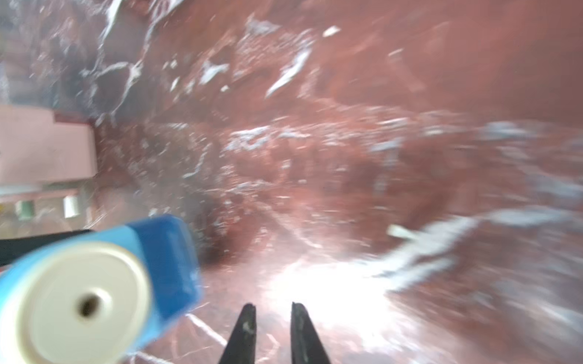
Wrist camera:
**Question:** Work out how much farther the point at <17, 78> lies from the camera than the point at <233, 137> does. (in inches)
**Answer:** It's 6.5 in farther away.

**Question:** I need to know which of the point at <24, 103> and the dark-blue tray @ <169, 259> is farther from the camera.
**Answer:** The point at <24, 103> lies farther out.

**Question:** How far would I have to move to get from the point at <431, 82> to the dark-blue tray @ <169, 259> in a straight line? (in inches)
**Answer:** The distance is about 6.2 in.

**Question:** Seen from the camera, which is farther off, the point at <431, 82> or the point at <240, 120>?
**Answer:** the point at <240, 120>

